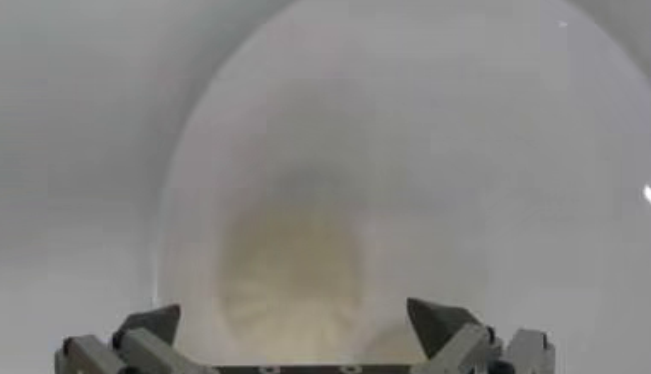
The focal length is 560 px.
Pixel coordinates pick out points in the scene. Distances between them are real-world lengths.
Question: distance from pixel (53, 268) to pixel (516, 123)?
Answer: 0.274 m.

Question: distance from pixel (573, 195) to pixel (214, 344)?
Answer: 0.231 m.

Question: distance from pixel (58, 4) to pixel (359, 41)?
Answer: 0.161 m.

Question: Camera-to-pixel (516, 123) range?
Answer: 0.343 m.

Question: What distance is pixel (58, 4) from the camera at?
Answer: 0.278 m.

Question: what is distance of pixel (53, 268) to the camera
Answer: 0.284 m.

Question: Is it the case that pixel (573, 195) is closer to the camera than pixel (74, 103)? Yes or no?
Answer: No.

